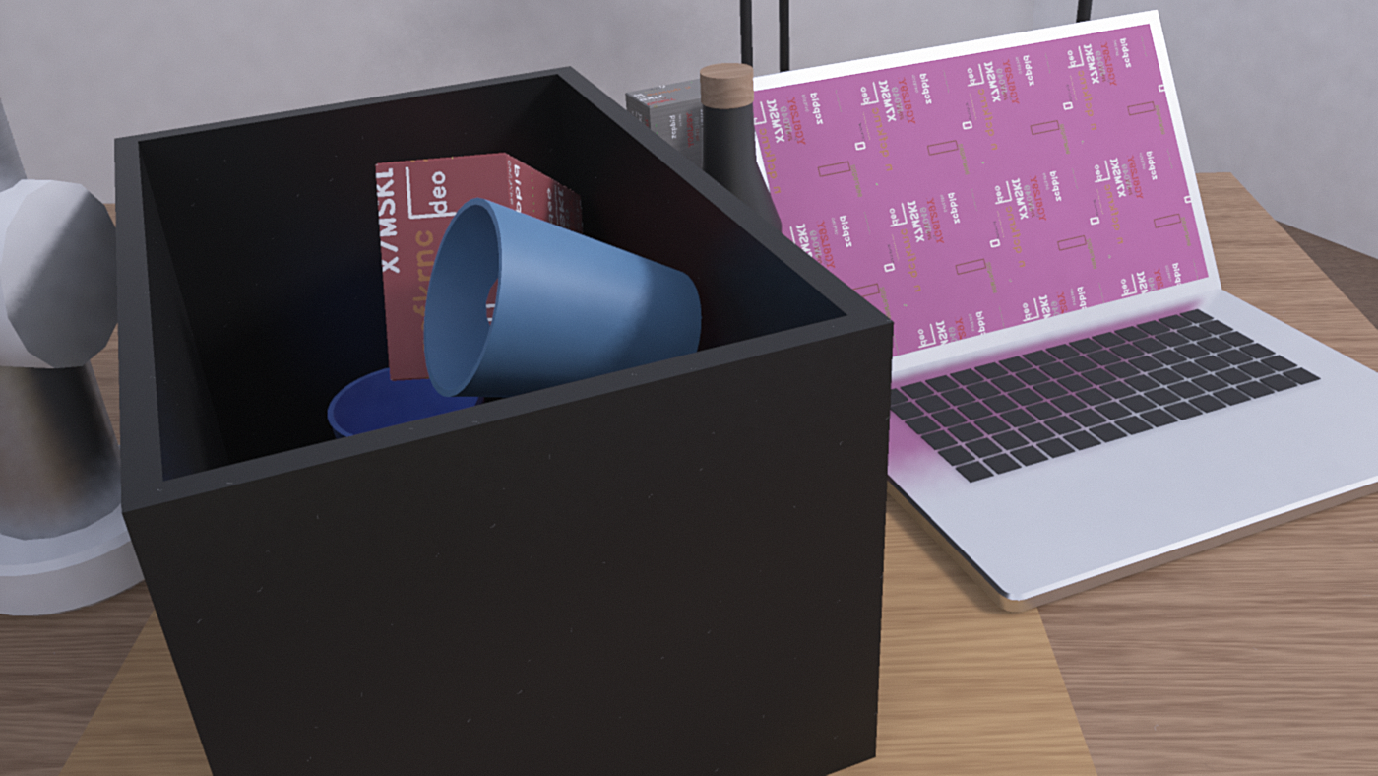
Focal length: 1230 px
What's the range from the camera to the cup located at [545, 306]?
507 millimeters
What's the distance to the laptop located at [1057, 308] from the camera position?
864 millimeters
How much distance separates the camera from point [1205, 346]?
831 millimeters
closest to cam between point [958, 26] and point [172, 492]?
Point [172, 492]
Where along the depth axis is point [1073, 766], counting from the camera?
542 millimeters
Distance of point [395, 195] from the lens?
580 millimeters
